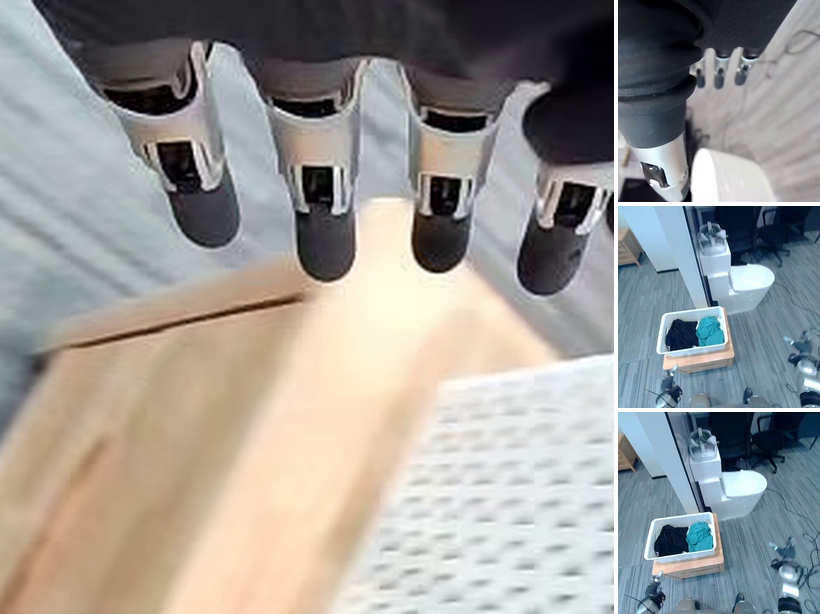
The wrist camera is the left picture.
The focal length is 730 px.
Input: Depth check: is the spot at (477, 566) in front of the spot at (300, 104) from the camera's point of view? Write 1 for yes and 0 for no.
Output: 0
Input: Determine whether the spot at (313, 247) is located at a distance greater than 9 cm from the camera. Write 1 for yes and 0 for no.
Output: 1
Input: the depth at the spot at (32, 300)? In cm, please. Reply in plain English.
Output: 63.8 cm.
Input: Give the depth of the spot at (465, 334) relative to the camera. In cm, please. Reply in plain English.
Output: Roughly 27.8 cm from the viewpoint.
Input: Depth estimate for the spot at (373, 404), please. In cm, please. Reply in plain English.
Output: The camera is 26.5 cm from the spot at (373, 404).
